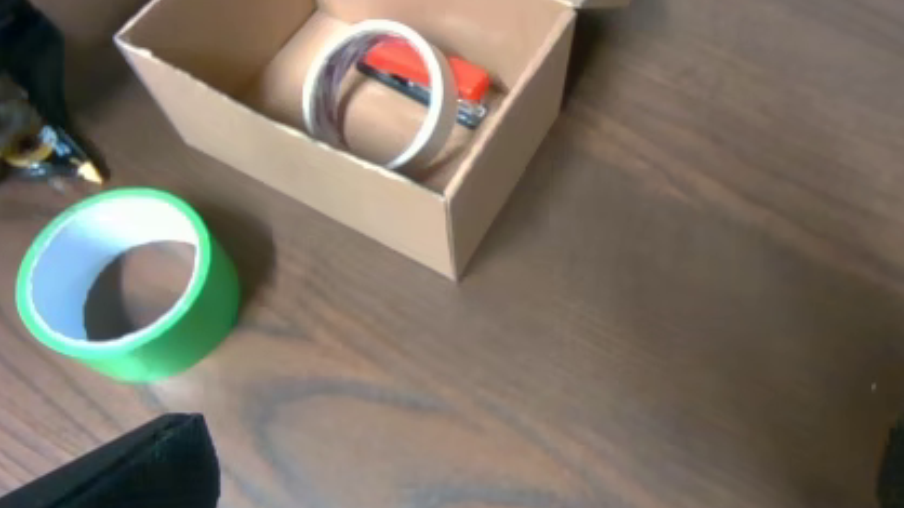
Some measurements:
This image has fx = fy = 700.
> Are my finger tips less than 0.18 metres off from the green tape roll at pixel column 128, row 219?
No
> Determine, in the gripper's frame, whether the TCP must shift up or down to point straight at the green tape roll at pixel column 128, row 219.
Down
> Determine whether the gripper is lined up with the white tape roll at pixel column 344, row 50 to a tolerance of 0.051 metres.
No
